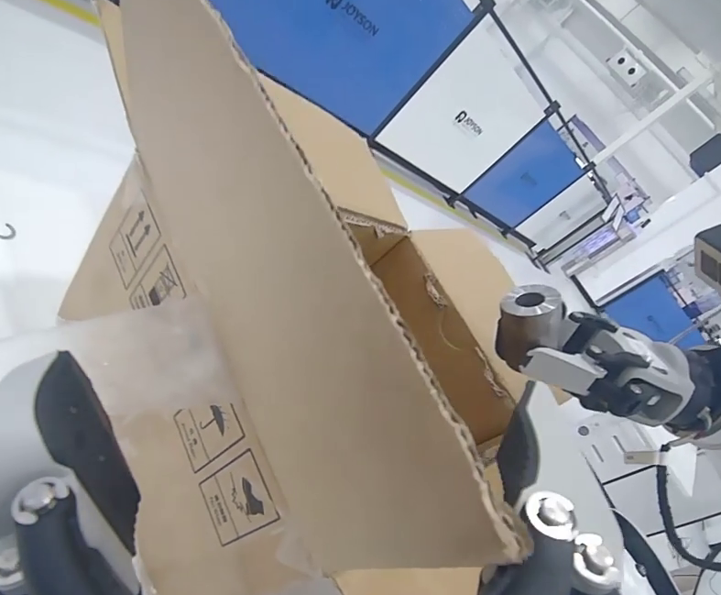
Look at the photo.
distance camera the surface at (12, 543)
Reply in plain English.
The z-distance from the camera to the surface at (12, 543) is 69 millimetres.
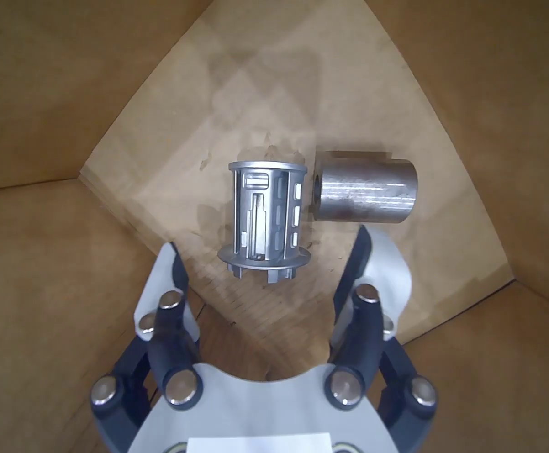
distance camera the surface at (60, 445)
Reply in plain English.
The z-distance from the camera to the surface at (60, 445) is 75 millimetres.
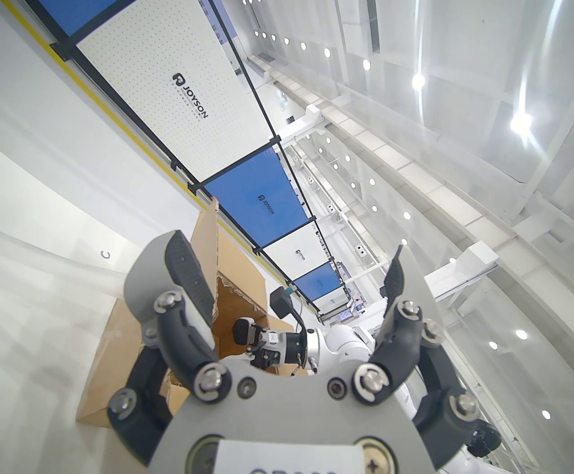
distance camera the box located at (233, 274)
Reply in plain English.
The z-distance from the camera to the box located at (233, 274) is 509 millimetres.
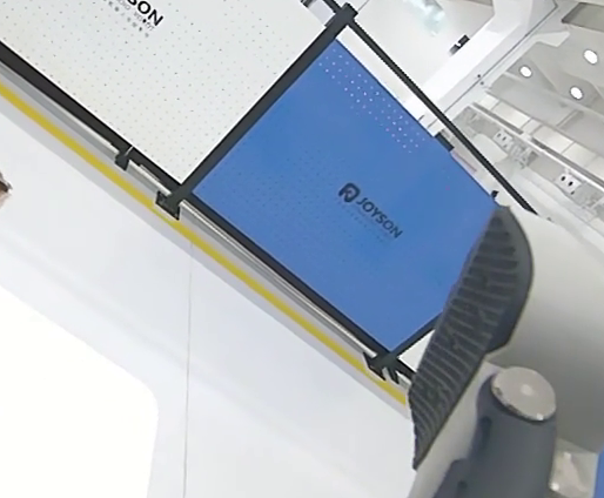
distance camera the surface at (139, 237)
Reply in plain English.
The z-distance from the camera to the surface at (139, 237) is 2118 millimetres.
